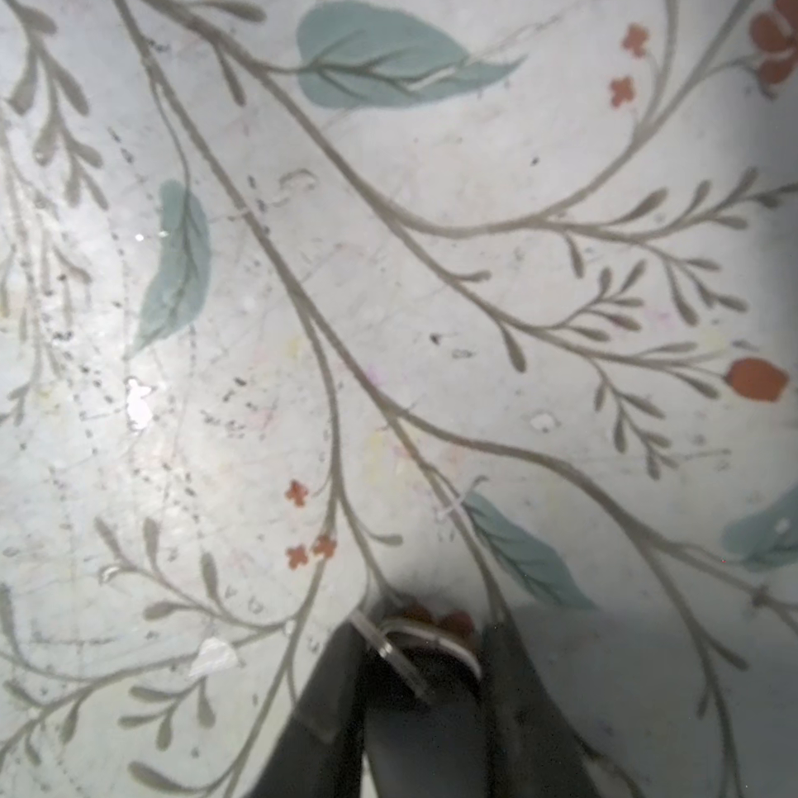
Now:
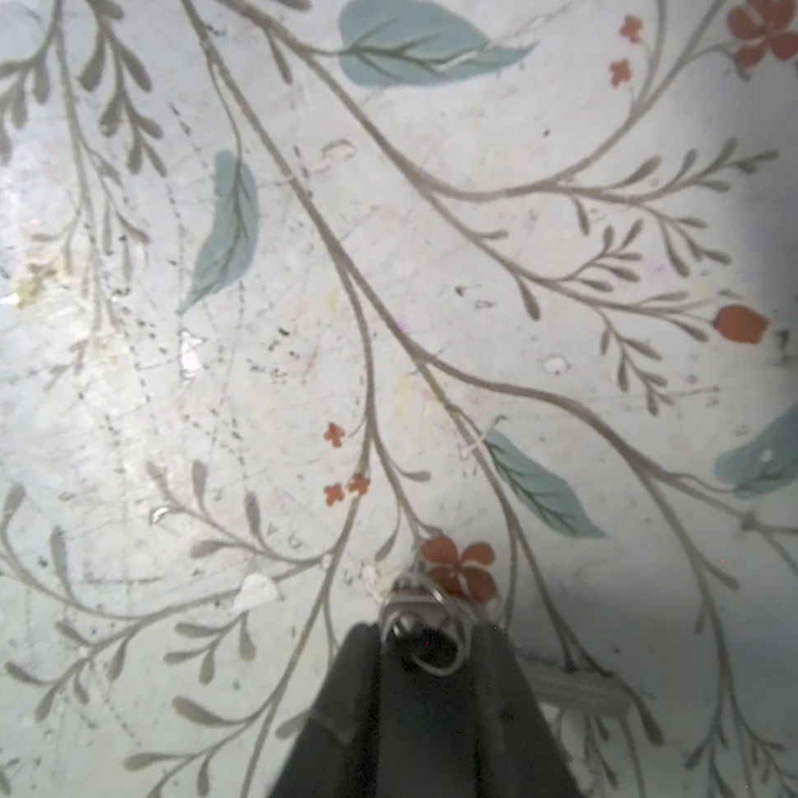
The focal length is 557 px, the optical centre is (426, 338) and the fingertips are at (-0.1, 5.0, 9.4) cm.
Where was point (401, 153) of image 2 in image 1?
[369, 184]
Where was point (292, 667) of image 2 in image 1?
[254, 735]
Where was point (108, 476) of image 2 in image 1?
[55, 531]
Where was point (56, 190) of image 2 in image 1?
out of view
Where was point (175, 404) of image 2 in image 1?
[124, 457]
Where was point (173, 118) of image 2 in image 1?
[114, 145]
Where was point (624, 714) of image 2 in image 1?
[616, 796]
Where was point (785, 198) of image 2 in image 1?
out of view
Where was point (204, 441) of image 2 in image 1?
[156, 497]
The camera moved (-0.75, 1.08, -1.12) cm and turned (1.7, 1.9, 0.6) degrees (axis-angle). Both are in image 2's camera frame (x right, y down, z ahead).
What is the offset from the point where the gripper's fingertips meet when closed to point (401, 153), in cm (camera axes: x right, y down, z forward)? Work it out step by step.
Same point in image 1: (369, 184)
Lens distortion: small
Corrected for the turn = (369, 184) rotated by (-1.7, -1.9, -0.6) degrees = (349, 202)
Parallax in x = 349 − 401 = -52 px
Pixels from centre = 349 − 426 = -77 px
Depth = (focal length × move right − pixels from centre × move ahead) / parallax = (557 × (-0.75) − (-77) × (-1.12)) / (-52) = (-417.75 − 86.24) / (-52) = -503.99 / (-52) = 9.7 cm
Right of the camera ≈ -0.4 cm
Down from the camera ≈ -3.0 cm
Offset = (right, down, depth) − fingertips = (-0.4, -3.0, 9.7) − (-0.1, 5.0, 9.4) = (-0.3, -8.0, 0.3) cm
Between the fingers? no
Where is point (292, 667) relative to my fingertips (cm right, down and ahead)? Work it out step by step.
Same point in image 1: (254, 735)
Lens distortion: small
Corrected for the turn = (254, 735) rotated by (-1.7, -1.9, -0.6) degrees = (234, 767)
Parallax in y = 767 − 667 = 100 px
Pixels from centre = 767 − 338 = 429 px
Depth = (focal length × move down − pixels from centre × move ahead) / parallax = (557 × 1.08 − 429 × (-1.12)) / 100 = (601.56 − (-480.48)) / 100 = 1082.04 / 100 = 10.8 cm
Right of the camera ≈ -2.6 cm
Down from the camera ≈ 6.0 cm
Offset = (right, down, depth) − fingertips = (-2.6, 6.0, 10.8) − (-0.1, 5.0, 9.4) = (-2.5, 1.0, 1.4) cm
Between the fingers? maybe
